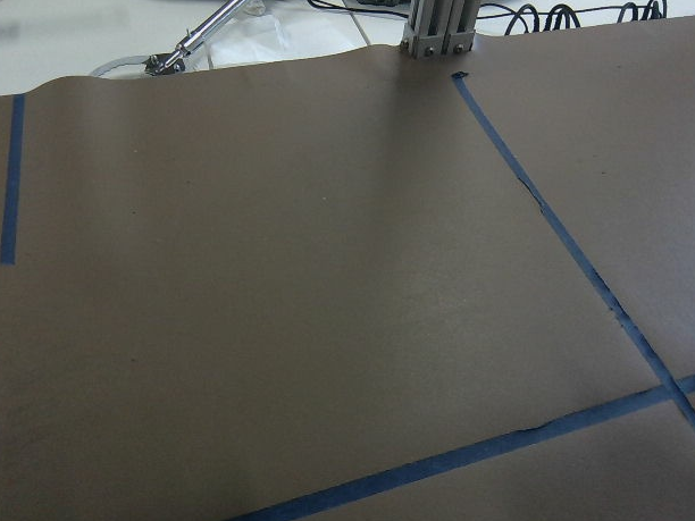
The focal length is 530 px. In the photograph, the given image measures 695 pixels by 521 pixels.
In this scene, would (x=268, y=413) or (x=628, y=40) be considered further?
(x=628, y=40)

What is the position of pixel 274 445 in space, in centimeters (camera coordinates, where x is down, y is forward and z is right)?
(10.5, 30.0, -4.2)

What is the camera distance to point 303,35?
0.73 metres

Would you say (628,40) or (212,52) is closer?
(628,40)

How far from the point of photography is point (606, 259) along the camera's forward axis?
0.40 meters

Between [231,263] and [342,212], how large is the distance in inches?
3.71

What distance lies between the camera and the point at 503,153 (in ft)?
1.51

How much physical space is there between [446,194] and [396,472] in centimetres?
22.3

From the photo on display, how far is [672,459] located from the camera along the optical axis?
1.015 ft

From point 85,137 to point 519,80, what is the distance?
0.41m

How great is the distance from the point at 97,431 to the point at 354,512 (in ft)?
0.50

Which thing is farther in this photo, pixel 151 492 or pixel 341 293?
pixel 341 293

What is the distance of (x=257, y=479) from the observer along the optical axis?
0.947 feet

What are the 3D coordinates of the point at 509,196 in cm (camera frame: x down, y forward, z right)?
(-5.2, 43.0, 13.2)

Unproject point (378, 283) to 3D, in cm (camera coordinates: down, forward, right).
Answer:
(1.6, 37.1, 2.2)

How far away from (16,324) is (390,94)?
1.178ft

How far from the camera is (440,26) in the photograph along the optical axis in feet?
1.67

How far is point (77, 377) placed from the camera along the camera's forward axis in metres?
0.32

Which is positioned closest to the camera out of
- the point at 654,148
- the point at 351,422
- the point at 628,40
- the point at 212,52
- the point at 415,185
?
the point at 351,422

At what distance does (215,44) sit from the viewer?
2.259ft

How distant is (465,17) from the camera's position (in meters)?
0.51

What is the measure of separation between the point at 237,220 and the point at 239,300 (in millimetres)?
71

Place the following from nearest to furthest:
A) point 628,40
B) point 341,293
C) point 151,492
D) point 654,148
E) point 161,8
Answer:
1. point 151,492
2. point 341,293
3. point 654,148
4. point 628,40
5. point 161,8
